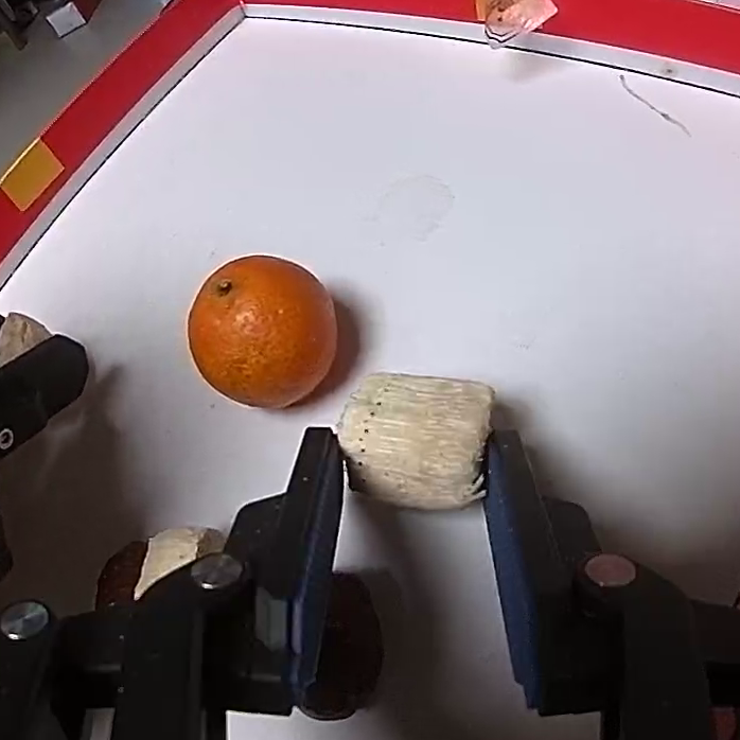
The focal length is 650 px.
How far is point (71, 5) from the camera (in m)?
2.648
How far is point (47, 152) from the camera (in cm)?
21.7
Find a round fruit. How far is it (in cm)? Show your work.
Position in the image: (260, 323)
Opposite edges: (262, 256), (262, 406)
Span in the image = 406 - 256 = 150 px
Real span ≈ 3.2 cm
Distance from the camera = focal length × real span / span in the image = 650 × 3.2 / 150 = 13.9 cm
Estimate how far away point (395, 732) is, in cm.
10.1
